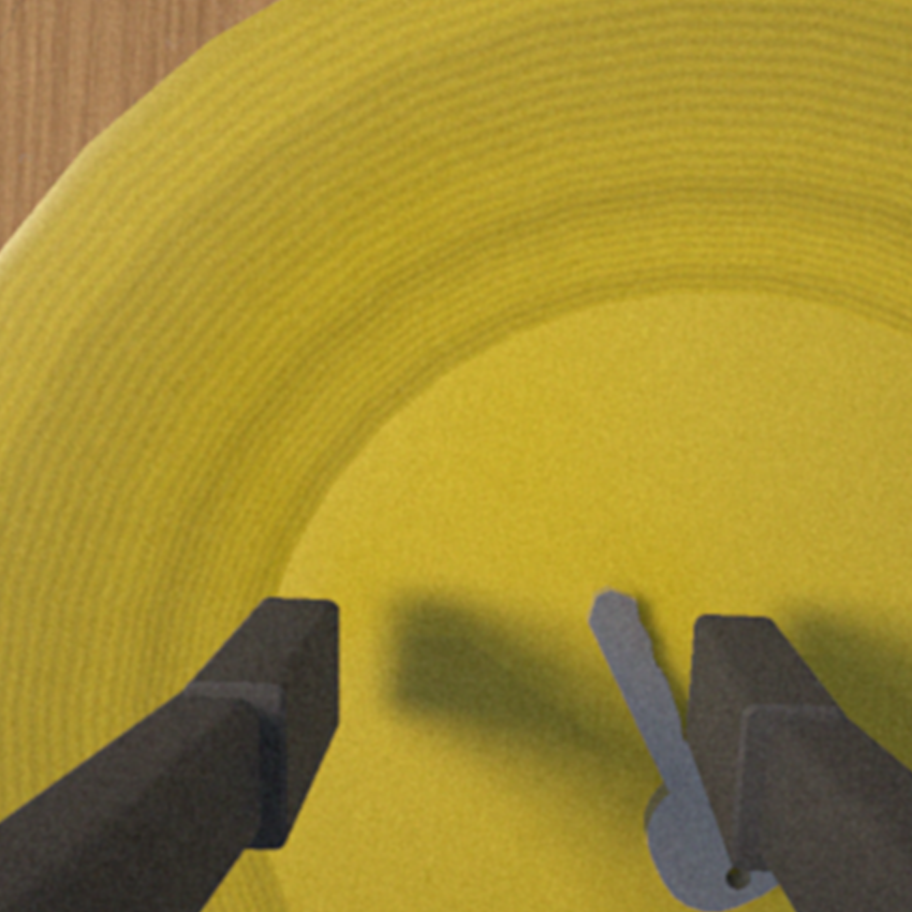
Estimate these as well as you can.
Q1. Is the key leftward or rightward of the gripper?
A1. Right

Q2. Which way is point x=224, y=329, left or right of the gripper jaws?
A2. Left

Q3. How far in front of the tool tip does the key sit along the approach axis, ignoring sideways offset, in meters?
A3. 0.013 m

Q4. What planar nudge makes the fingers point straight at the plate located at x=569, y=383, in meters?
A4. Right 0.008 m / up 0.036 m

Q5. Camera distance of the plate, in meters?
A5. 0.121 m

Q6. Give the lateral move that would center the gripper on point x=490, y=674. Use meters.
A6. Left 0.004 m

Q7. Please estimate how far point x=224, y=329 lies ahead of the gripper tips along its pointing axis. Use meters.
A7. 0.012 m

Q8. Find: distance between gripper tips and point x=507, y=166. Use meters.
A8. 0.068 m

